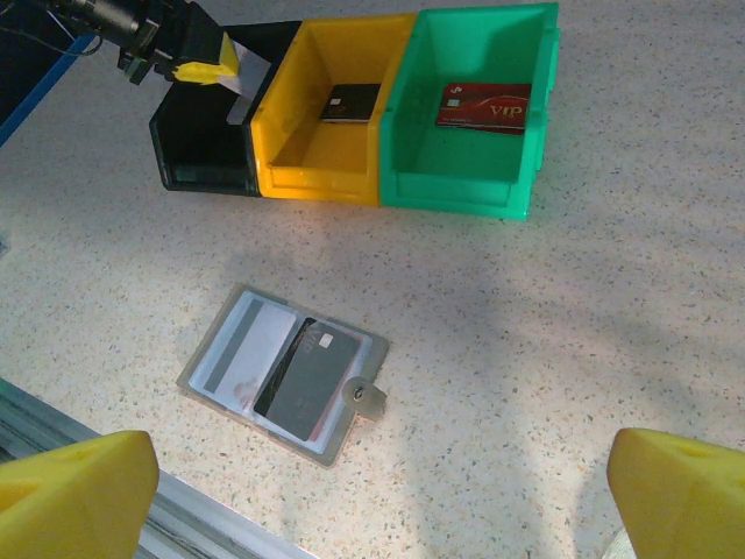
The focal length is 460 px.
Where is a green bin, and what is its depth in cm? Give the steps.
Pixel: (503, 32)
Opposite edges: (390, 96), (547, 113)
Size in pixels = √((547 - 390)² + (113 - 96)²) = 158 px
Physical size ≈ 12.4 cm
Distance = focal length · physical size / size in pixels = 460 · 12.4 / 158 = 36.1 cm
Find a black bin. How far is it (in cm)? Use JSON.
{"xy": [203, 151], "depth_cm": 49.8}
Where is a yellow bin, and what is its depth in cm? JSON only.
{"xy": [309, 157], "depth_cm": 46.7}
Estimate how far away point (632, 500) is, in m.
0.086
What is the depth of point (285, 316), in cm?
38.4
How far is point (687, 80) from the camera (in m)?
0.397
